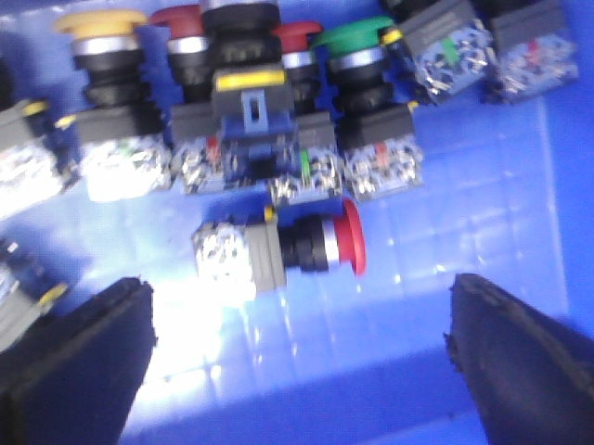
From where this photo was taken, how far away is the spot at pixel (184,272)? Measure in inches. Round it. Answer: Somewhere near 9 inches.
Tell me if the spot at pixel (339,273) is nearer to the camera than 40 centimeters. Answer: Yes
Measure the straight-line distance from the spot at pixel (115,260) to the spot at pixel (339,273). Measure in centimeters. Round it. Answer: Looks like 11 centimeters.
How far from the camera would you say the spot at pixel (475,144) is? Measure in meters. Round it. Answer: That's 0.24 meters.
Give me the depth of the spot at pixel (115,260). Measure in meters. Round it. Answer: About 0.23 meters.
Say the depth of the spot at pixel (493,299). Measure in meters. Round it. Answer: Depth: 0.09 meters.
